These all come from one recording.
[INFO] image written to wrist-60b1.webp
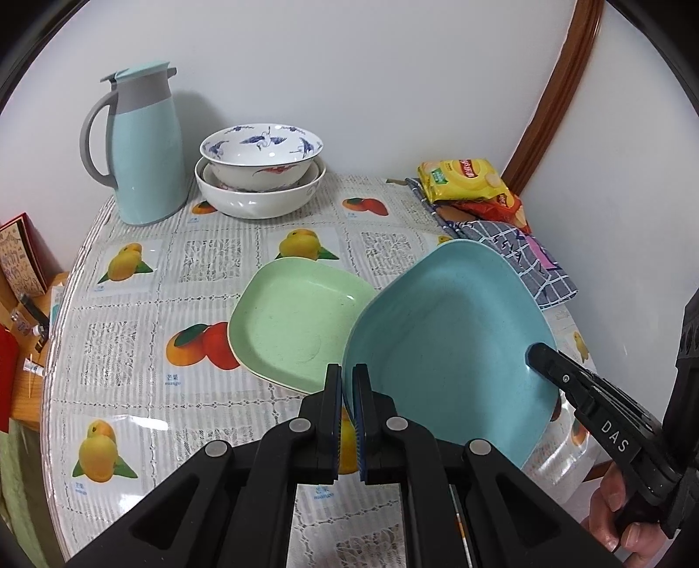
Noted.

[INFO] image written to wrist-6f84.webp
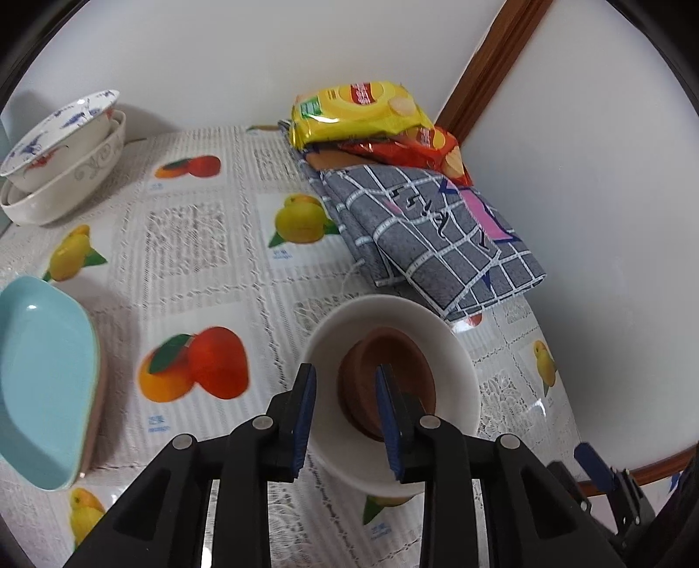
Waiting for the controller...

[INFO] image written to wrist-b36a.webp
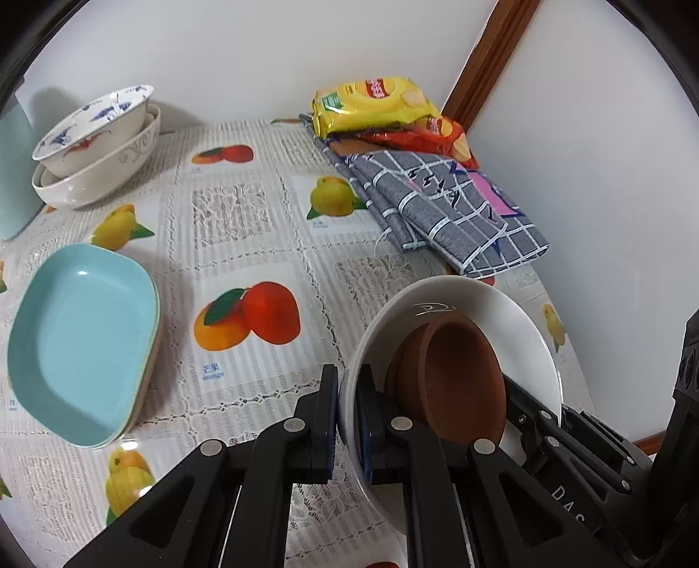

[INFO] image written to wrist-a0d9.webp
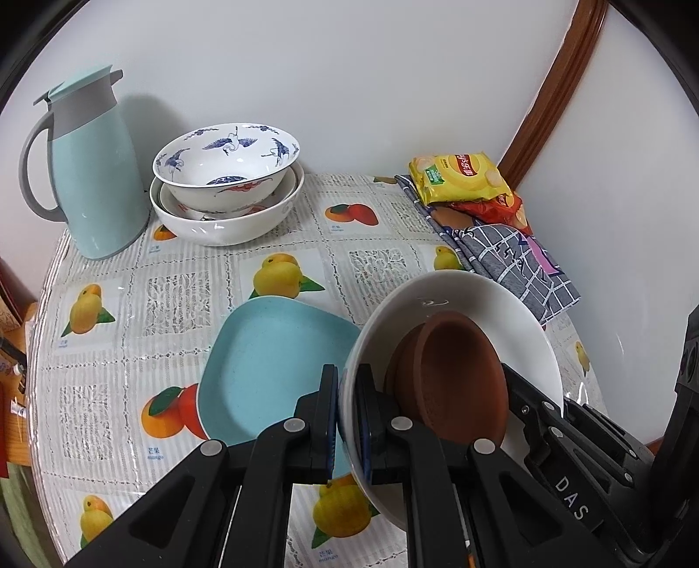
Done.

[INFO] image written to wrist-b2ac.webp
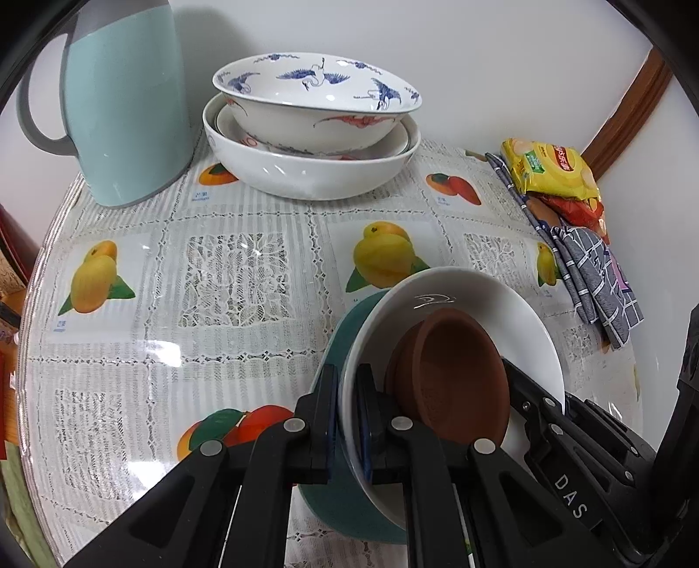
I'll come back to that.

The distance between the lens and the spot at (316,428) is 7.7 cm.
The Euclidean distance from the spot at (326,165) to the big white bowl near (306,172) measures 1.6 cm.
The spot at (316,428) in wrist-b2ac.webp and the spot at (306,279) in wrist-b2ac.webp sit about 12.6 cm from each other.
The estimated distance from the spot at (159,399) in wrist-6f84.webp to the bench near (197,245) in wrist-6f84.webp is 13.2 cm.
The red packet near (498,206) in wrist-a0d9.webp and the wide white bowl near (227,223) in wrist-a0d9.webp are 48.2 cm apart.
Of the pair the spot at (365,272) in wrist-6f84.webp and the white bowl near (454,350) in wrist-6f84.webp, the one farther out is the spot at (365,272) in wrist-6f84.webp.
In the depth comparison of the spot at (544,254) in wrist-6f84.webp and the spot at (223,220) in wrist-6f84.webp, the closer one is the spot at (223,220) in wrist-6f84.webp.
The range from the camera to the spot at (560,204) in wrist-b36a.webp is 35.9 cm.
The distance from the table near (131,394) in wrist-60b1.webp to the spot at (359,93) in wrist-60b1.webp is 56.0 cm.
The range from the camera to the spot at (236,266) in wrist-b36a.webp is 21.5 cm.
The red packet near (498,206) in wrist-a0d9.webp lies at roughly 44.4 cm from the camera.
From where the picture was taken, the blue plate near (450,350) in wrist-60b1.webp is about 15.4 cm away.
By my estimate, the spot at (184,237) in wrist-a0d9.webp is 24.9 cm from the camera.
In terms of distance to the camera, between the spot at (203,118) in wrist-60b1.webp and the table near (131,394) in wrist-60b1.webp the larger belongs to the spot at (203,118) in wrist-60b1.webp.
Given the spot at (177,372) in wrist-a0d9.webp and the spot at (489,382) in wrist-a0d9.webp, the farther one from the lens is the spot at (177,372) in wrist-a0d9.webp.
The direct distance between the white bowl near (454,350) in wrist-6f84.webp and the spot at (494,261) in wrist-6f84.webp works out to 16.7 cm.
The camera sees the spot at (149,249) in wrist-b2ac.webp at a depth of 16.8 cm.
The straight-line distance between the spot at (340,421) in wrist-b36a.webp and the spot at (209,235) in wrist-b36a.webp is 21.2 cm.
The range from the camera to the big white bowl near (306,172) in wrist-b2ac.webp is 16.1 cm.
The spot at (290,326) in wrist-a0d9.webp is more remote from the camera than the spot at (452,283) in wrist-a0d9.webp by 11.5 cm.
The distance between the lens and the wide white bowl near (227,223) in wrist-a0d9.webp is 23.5 cm.
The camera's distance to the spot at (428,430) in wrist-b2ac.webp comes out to 7.4 cm.
